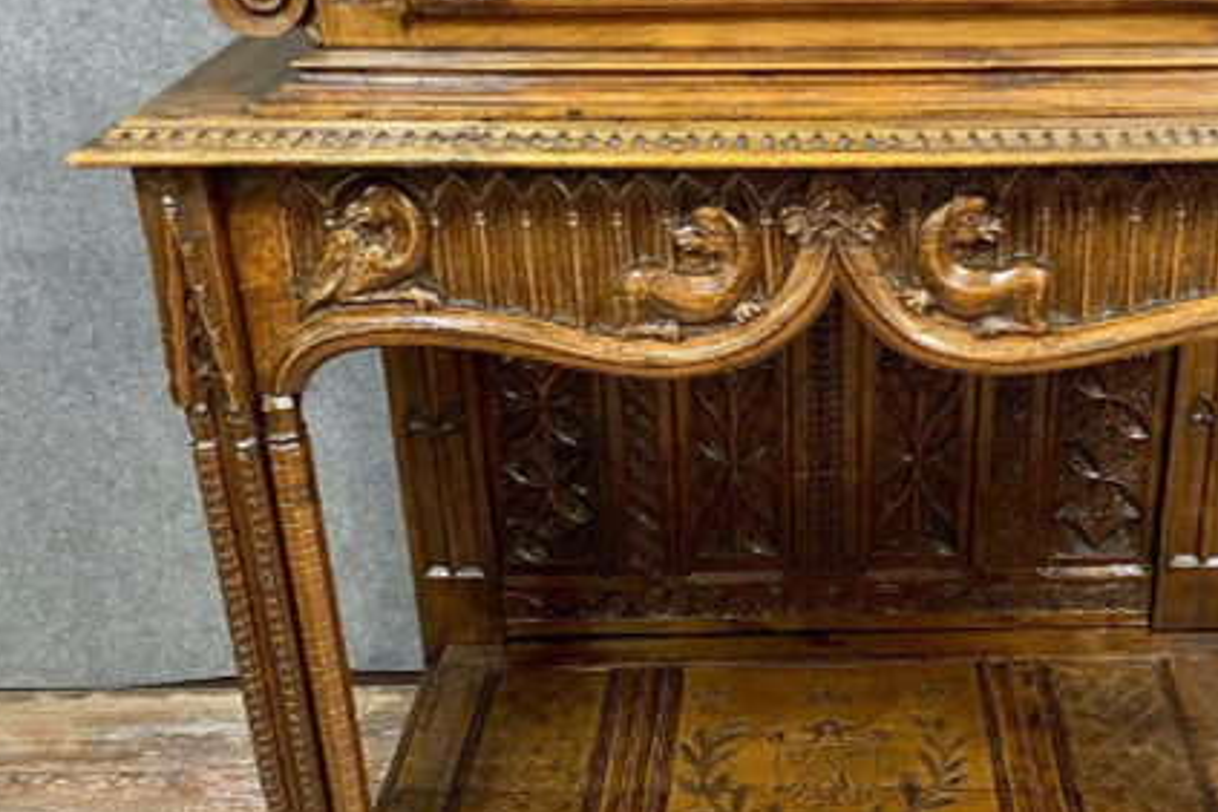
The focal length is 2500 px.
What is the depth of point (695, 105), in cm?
176.4
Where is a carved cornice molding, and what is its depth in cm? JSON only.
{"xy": [830, 142], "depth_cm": 173.3}
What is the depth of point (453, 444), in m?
2.391
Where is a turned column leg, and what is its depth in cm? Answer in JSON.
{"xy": [280, 632], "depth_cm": 191.5}
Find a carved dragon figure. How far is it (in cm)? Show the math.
Position in the image: (974, 274)
Opposite edges: (922, 223), (1043, 329)
Size in the image = sqrt((1043 - 922)**2 + (329 - 223)**2) = 161 px
Actual size ~ 11.6 cm
Distance = focal length * actual size / size in the image = 2500 * 11.6 / 161 = 180.1 cm
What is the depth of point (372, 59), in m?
1.779
